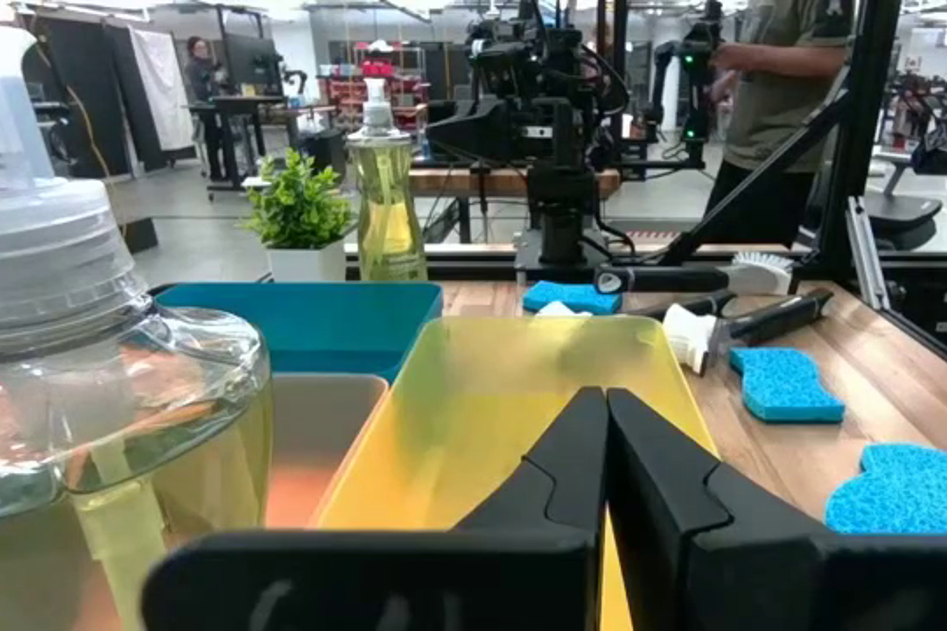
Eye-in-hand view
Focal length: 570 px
### How much more must the gripper move forward for its fingers to be level with the blue sponge at (928, 491), in cm? A rough figure will do.
about 20 centimetres

### Should the TCP slide left or right to align with the blue sponge at (928, 491)?
right

### up or down, tool frame, gripper line to the blue sponge at (928, 491), how far
(in cm) A rough figure will do.
17 centimetres down

